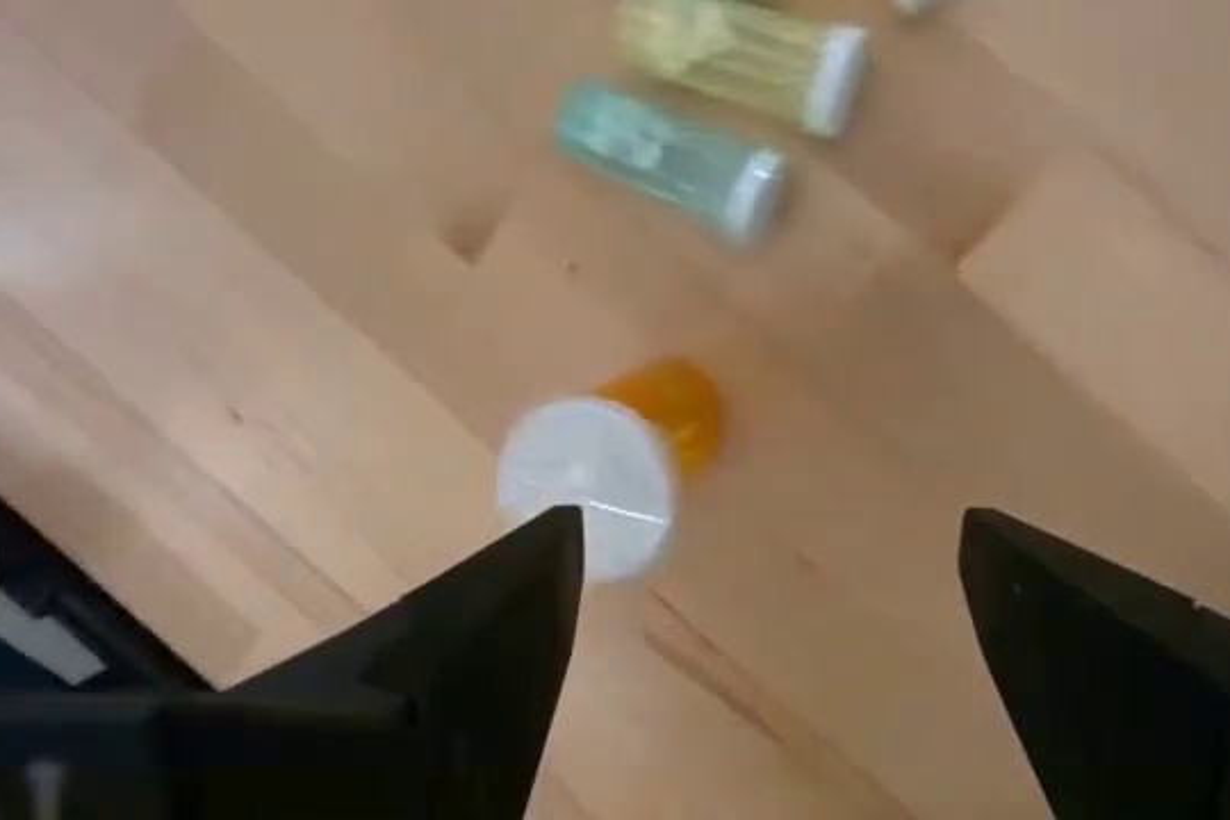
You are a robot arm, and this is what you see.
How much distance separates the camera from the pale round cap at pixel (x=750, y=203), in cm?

Approximately 18.3 cm.

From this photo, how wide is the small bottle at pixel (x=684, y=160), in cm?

Best guess: 2.1 cm.

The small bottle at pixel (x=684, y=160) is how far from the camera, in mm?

190 mm, roughly.

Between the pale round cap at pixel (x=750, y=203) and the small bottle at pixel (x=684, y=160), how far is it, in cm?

Somewhere around 2.3 cm.

